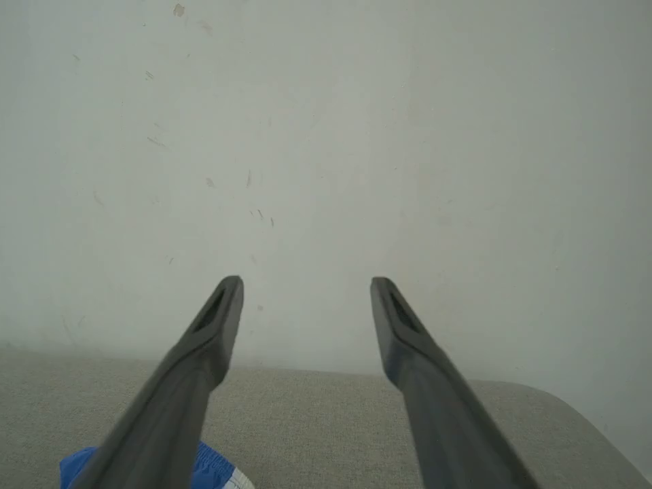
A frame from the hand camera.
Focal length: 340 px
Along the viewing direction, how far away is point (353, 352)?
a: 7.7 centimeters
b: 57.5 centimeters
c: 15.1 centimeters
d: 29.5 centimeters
b
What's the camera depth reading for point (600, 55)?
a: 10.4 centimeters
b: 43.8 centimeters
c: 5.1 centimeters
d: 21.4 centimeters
b
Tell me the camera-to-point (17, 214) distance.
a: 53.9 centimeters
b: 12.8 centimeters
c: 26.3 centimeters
a
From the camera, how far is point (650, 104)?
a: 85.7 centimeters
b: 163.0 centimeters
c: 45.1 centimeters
c
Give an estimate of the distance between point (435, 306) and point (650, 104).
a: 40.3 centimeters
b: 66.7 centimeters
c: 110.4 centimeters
a
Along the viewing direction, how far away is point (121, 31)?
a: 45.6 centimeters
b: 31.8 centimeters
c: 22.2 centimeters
a
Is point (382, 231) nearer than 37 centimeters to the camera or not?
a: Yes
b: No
b
